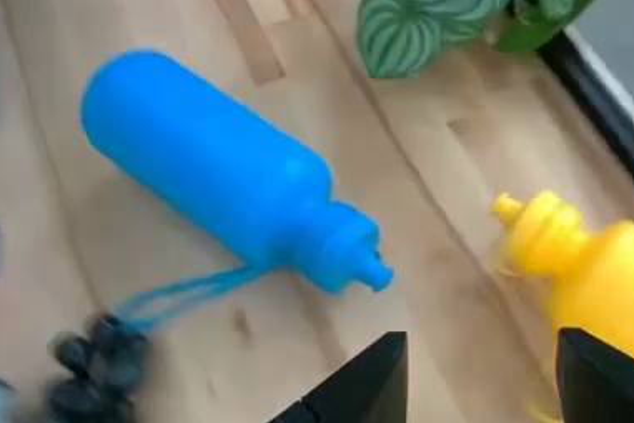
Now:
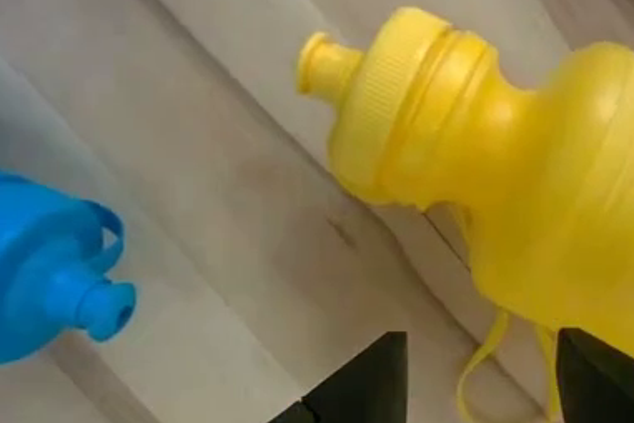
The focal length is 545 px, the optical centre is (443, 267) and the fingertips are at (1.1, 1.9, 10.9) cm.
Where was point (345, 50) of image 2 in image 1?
[512, 206]
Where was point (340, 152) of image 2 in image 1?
[501, 245]
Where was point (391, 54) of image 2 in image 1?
[538, 208]
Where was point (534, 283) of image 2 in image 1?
[582, 314]
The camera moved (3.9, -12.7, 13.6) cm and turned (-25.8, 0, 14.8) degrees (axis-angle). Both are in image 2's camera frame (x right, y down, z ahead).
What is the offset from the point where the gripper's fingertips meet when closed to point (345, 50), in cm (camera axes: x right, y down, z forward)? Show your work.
In image 1: (512, 206)
Lens distortion: small
Without the rotation = (512, 206) rotated by (25.8, 0, -14.8) degrees = (467, -93)
Disparity in y = -93 − 50 = -143 px
Pixels from centre = -93 − 267 = -360 px
Depth = (focal length × move down − pixels from centre × move ahead) ÷ disparity = (545 × (-12.7) − (-360) × 13.6) ÷ (-143) = (-6921.5 − (-4896)) ÷ (-143) = -2025.5 ÷ (-143) = 14.2 cm
Right of the camera = (x − centre x) × depth ÷ focal length = (345 − 443) × 14.2 ÷ 545 = -2.6 cm
Down from the camera = (y − centre y) × depth ÷ focal length = (50 − 267) × 14.2 ÷ 545 = -5.7 cm
Offset = (right, down, depth) − fingertips = (-2.6, -5.7, 14.2) − (1.1, 1.9, 10.9) = (-3.7, -7.6, 3.3) cm
Between the fingers? no
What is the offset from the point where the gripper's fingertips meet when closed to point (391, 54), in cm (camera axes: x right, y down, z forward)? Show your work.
In image 1: (538, 208)
Lens distortion: small
Without the rotation = (538, 208) rotated by (25.8, 0, -14.8) degrees = (498, -99)
Disparity in y = -99 − 54 = -153 px
Pixels from centre = -99 − 267 = -366 px
Depth = (focal length × move down − pixels from centre × move ahead) ÷ disparity = (545 × (-12.7) − (-366) × 13.6) ÷ (-153) = (-6921.5 − (-4977.6)) ÷ (-153) = -1943.9 ÷ (-153) = 12.7 cm
Right of the camera = (x − centre x) × depth ÷ focal length = (391 − 443) × 12.7 ÷ 545 = -1.2 cm
Down from the camera = (y − centre y) × depth ÷ focal length = (54 − 267) × 12.7 ÷ 545 = -5.0 cm
Offset = (right, down, depth) − fingertips = (-1.2, -5.0, 12.7) − (1.1, 1.9, 10.9) = (-2.3, -6.9, 1.8) cm
Between the fingers? no
